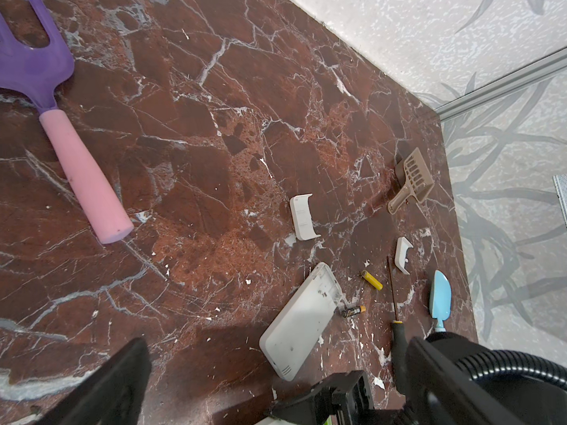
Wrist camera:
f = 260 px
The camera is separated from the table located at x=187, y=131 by 277 millimetres.
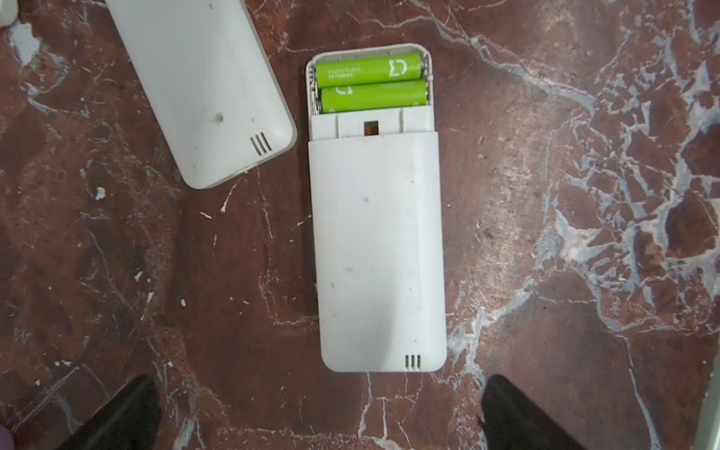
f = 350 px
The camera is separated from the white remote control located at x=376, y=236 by 148 millimetres.
